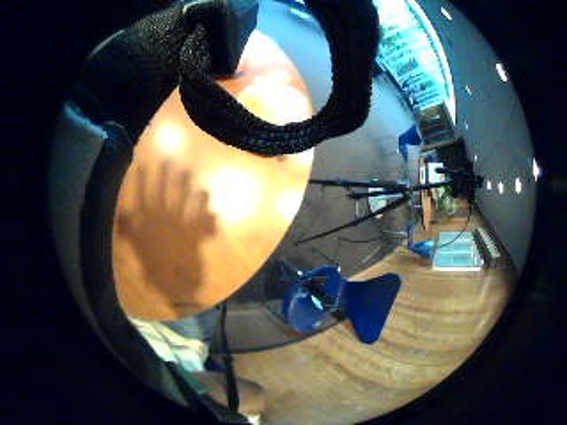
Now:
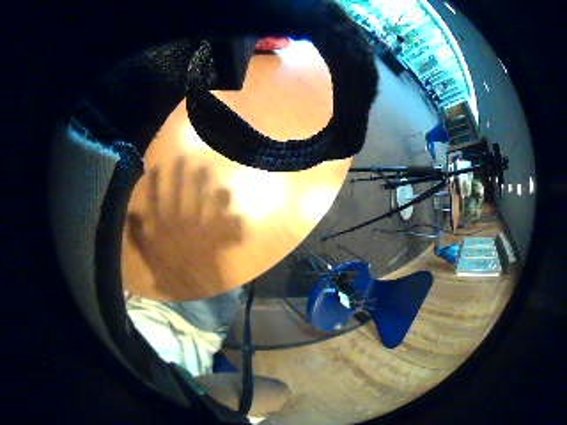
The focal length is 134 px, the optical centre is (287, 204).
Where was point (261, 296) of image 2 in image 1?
[237, 302]
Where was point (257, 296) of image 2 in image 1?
[233, 303]
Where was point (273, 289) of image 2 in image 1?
[249, 294]
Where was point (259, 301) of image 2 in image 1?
[235, 307]
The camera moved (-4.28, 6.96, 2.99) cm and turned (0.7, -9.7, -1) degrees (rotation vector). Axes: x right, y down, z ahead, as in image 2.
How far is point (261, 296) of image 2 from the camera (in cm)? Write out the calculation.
In image 1: (237, 302)
Lens distortion: too large to triangulate
Depth: about 99.0 cm
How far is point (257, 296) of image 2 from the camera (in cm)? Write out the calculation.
In image 1: (233, 303)
Lens distortion: too large to triangulate
Depth: about 98.2 cm
